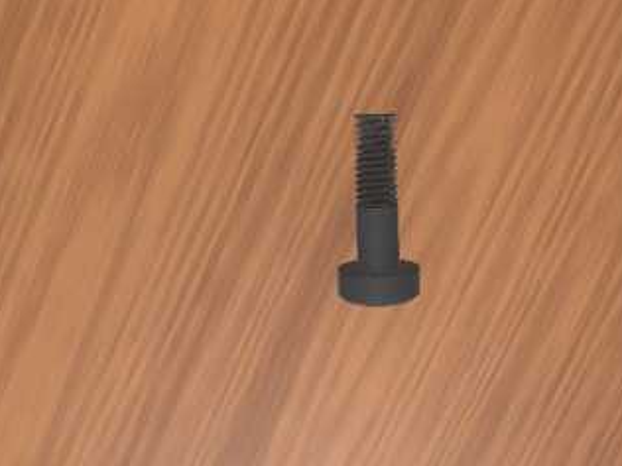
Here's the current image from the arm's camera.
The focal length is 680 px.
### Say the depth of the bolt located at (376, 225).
About 119 mm.

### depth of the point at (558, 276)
The depth is 131 mm.

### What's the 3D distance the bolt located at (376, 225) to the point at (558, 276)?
Approximately 40 mm.

